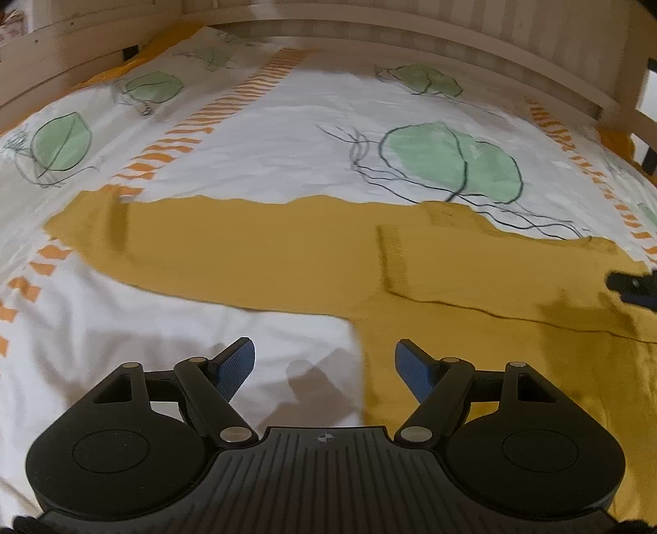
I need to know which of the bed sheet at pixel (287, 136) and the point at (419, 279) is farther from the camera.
The farther one is the bed sheet at pixel (287, 136).

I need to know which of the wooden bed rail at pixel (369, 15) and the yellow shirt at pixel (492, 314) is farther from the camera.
The farther one is the wooden bed rail.

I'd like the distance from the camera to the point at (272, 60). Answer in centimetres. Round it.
Maybe 75 cm.

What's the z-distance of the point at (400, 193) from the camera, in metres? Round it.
0.34 m, roughly.

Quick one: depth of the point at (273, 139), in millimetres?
The camera is 414 mm from the point at (273, 139).

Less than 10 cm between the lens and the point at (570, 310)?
No.

